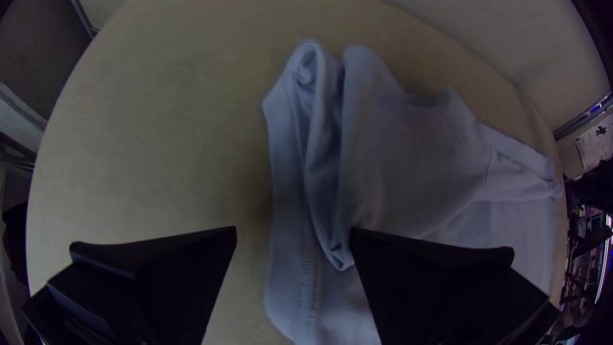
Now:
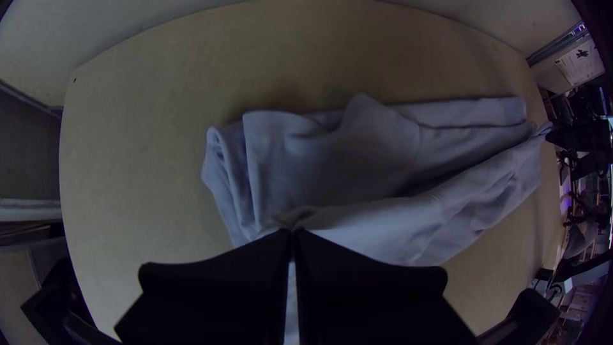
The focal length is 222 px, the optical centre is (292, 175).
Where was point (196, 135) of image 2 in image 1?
[262, 68]
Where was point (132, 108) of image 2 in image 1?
[189, 27]
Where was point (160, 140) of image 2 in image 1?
[212, 61]
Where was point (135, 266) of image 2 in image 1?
[101, 208]
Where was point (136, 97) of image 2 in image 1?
[198, 19]
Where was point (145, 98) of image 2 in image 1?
[209, 22]
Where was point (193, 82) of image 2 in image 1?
[272, 25]
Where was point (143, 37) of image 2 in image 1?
out of view
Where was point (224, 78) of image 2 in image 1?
[308, 32]
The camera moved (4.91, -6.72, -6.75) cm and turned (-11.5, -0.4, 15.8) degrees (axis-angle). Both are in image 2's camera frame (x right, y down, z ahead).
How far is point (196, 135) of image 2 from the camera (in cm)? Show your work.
Same point in image 1: (262, 68)
Lens distortion: too large to triangulate
Depth by eye ~ 21.4 cm
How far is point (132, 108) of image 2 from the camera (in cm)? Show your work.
Same point in image 1: (189, 27)
Lens distortion: too large to triangulate
Depth by eye ~ 20.9 cm
